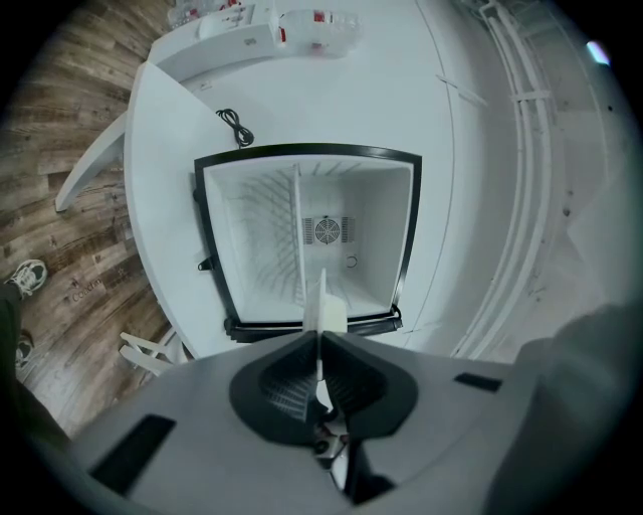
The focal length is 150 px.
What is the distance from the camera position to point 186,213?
9.29 inches

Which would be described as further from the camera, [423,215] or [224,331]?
[423,215]

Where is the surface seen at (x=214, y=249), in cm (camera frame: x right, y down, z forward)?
(-22.6, -1.4, 28.4)

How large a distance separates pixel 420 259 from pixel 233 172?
1374 millimetres

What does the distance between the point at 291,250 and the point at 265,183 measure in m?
0.24

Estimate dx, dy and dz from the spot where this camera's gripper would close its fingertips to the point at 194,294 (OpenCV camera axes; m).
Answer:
(-0.267, 0.024, 0.144)

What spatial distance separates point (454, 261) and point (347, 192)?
1.47 metres

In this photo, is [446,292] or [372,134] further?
[446,292]

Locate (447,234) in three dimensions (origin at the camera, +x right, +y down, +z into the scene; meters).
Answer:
(1.108, -0.191, 1.092)

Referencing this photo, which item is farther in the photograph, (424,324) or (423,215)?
(424,324)

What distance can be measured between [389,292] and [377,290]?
0.06 m

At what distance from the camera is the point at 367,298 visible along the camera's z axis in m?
0.44

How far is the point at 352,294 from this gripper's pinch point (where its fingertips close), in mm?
372

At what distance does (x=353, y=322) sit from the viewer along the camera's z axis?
0.38m

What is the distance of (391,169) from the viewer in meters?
0.28

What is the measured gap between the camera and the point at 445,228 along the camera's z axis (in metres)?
1.07

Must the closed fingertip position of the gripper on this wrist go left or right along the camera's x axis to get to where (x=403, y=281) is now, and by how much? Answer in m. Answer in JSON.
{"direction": "right", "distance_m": 0.206}

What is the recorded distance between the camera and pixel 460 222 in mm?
1060

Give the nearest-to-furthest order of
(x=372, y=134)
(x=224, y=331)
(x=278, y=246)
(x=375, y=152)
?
1. (x=375, y=152)
2. (x=224, y=331)
3. (x=278, y=246)
4. (x=372, y=134)

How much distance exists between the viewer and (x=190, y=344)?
219 mm

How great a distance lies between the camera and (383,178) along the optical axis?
341mm

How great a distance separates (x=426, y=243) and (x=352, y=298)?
104.6cm

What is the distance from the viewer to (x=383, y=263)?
0.41 meters

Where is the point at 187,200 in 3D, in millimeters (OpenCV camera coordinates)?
(-267, -113, 235)

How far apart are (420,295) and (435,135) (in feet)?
4.57

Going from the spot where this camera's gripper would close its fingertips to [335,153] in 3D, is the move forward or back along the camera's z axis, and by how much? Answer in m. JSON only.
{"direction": "forward", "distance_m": 0.130}

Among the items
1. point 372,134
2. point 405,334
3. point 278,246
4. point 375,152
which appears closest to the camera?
point 375,152
